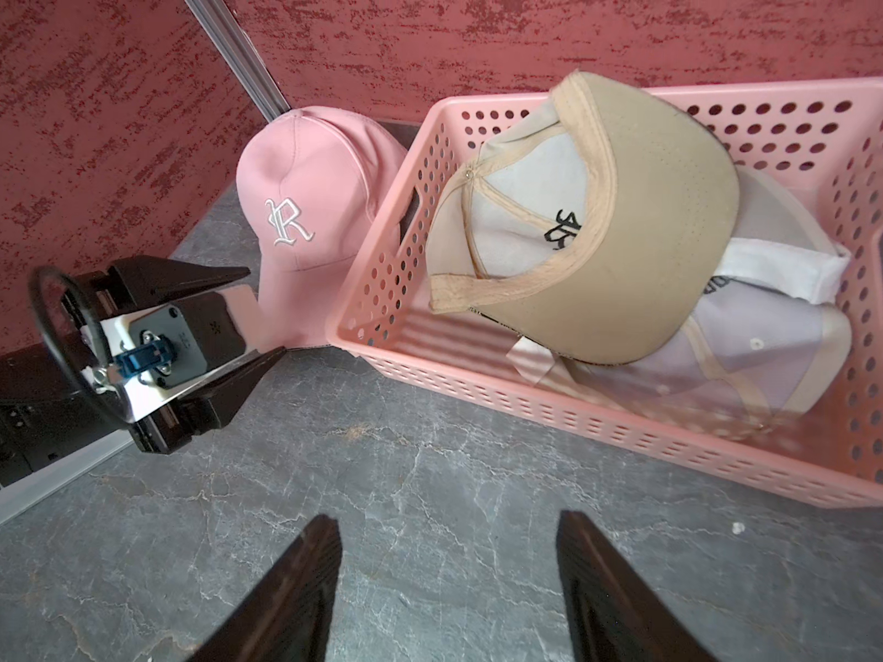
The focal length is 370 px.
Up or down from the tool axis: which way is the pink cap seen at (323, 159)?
up
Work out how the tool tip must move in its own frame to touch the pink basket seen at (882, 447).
right 23.2 centimetres, down 5.5 centimetres and forward 8.8 centimetres
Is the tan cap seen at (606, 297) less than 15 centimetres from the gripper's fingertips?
no
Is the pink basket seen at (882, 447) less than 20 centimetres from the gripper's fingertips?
no
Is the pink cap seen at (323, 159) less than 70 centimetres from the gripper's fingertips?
yes
